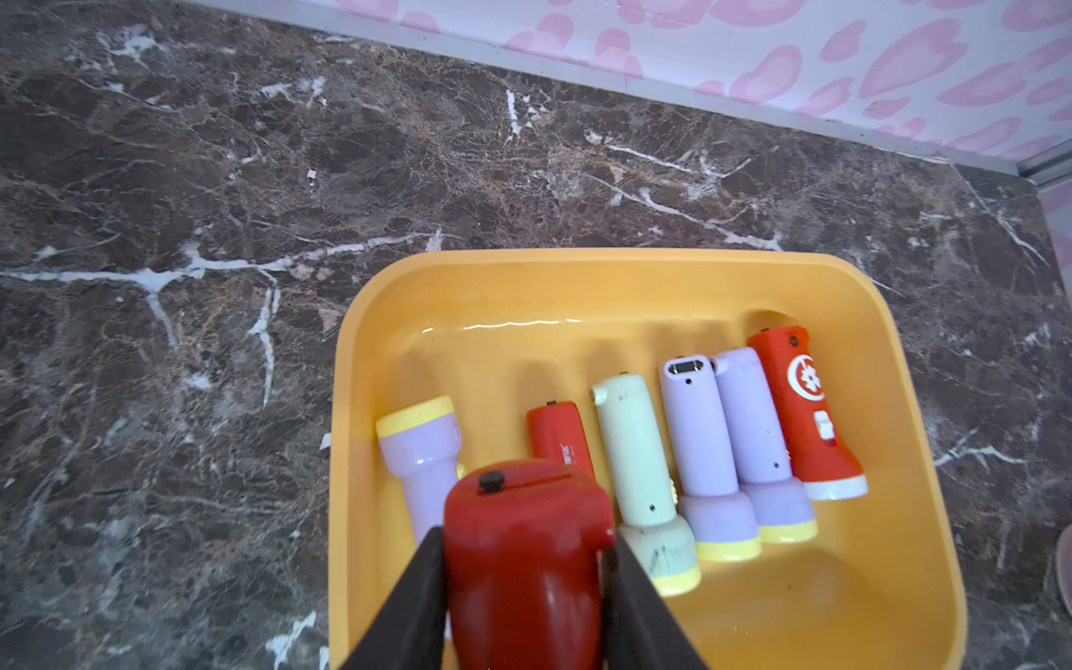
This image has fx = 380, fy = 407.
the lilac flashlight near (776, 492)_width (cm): 4
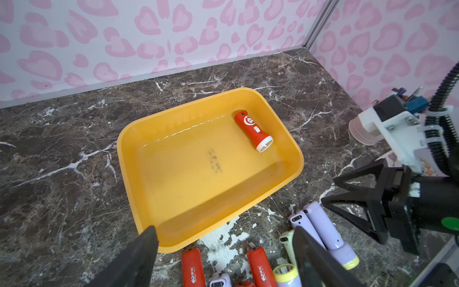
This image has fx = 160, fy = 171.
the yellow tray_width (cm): 25
